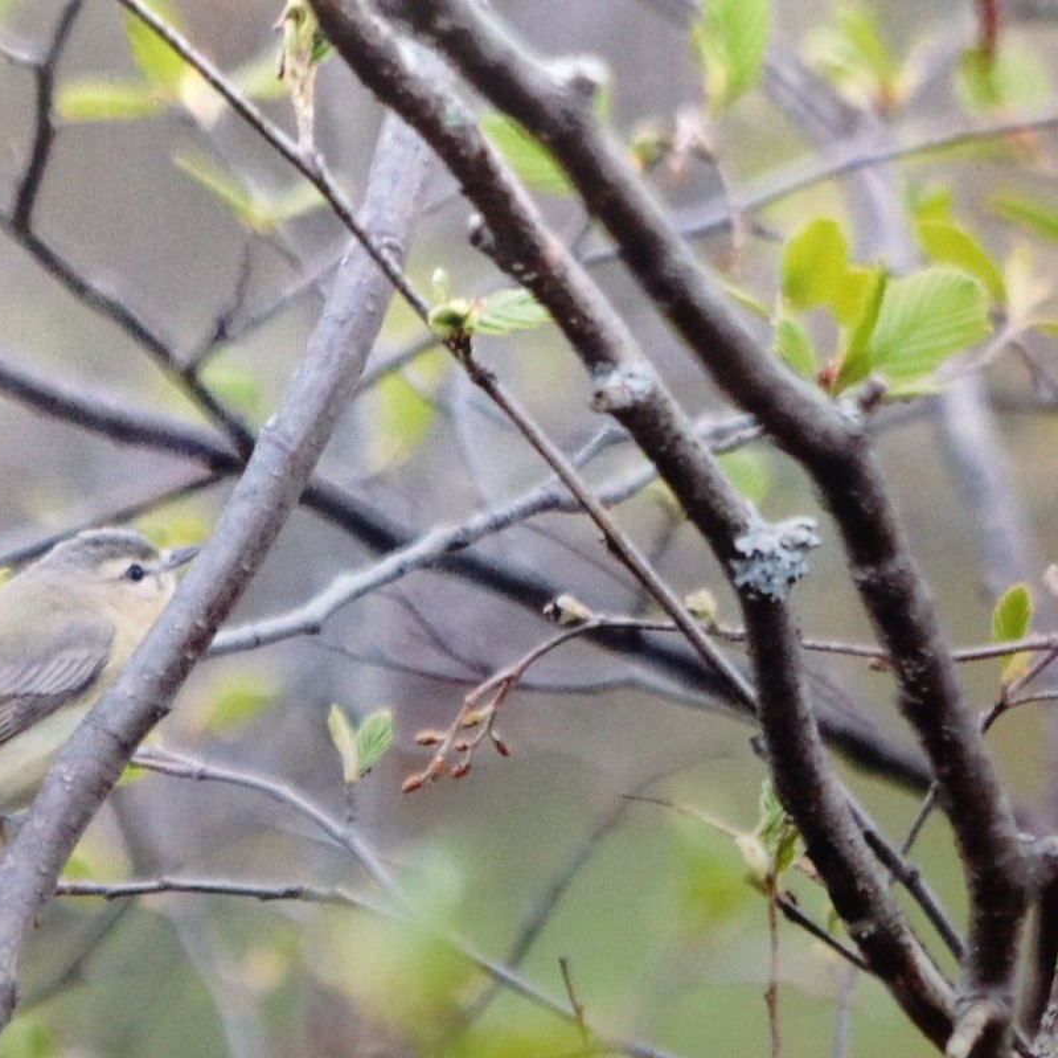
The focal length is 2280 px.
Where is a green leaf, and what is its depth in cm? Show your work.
Pixel: (926, 324)
Edges: (874, 370), (974, 278)
Span in pixels = √((974 - 874)² + (370 - 278)²) = 136 px
Physical span ≈ 2.8 cm
Distance = focal length × physical span / span in pixels = 2280 × 2.8 / 136 = 46.9 cm
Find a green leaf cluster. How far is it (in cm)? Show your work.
Pixel: (878, 310)
Edges: (778, 307), (988, 315)
Span in pixels = √((988 - 778)² + (315 - 307)²) = 210 px
Physical span ≈ 4.4 cm
Distance = focal length × physical span / span in pixels = 2280 × 4.4 / 210 = 47.8 cm
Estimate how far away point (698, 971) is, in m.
0.695
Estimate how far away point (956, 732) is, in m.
0.464
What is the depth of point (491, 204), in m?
0.399
